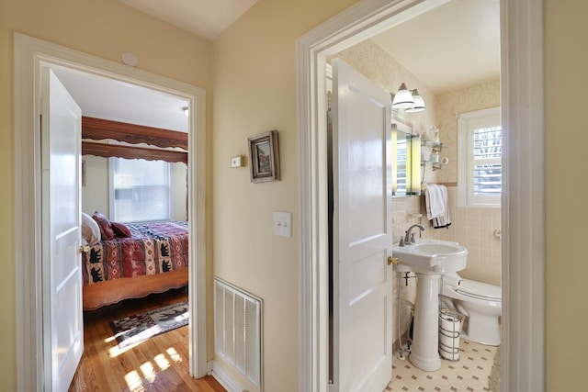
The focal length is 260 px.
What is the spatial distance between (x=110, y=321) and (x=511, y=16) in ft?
12.3

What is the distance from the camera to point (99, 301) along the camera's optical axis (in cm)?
277

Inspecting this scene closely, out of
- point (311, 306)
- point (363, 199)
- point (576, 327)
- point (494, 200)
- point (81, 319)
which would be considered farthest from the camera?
point (494, 200)

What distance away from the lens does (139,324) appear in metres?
2.68

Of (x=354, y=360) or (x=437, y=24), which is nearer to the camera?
(x=354, y=360)

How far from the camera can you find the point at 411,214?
93.6 inches

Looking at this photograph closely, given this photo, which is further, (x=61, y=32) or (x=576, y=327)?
(x=61, y=32)

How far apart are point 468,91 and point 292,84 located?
7.98ft

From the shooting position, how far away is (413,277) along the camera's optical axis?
2355 millimetres

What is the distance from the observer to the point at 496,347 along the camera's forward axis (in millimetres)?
2240

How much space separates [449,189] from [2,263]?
11.7 ft

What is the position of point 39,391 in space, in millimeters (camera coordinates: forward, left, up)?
(1290, 1269, -974)

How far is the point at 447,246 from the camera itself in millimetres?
2217

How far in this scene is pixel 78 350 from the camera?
2004 mm

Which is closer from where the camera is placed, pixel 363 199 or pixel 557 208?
pixel 557 208

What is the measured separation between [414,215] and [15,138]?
8.98ft

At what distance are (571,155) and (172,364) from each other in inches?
103

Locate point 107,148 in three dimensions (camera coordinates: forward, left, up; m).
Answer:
(4.41, 3.18, 0.81)

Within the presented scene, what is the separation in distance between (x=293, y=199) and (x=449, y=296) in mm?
2103

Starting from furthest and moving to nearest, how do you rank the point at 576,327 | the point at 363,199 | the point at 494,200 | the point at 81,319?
the point at 494,200
the point at 81,319
the point at 363,199
the point at 576,327

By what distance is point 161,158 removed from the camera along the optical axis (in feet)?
16.7

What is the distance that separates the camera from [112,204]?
4848 millimetres

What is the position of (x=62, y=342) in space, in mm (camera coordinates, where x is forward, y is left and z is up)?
(1654, 1475, -938)
